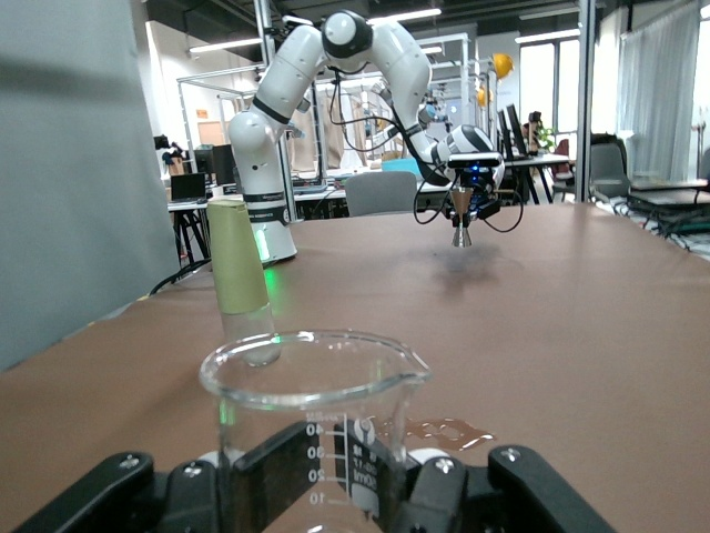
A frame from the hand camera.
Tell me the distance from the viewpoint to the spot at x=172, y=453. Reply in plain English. 44.9 centimeters or so.
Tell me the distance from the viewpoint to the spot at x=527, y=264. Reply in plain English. 94.7 centimeters or so.
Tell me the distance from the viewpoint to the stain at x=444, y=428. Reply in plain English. 44.9 centimeters or so.
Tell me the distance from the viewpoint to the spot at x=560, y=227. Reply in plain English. 126.9 centimeters or so.
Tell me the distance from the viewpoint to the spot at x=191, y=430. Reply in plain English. 48.6 centimeters or so.
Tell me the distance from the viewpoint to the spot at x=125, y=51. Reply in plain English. 175.3 centimeters or so.
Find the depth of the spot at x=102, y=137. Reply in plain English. Estimated at 161.6 centimeters.
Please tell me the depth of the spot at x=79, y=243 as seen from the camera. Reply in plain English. 150.2 centimeters.
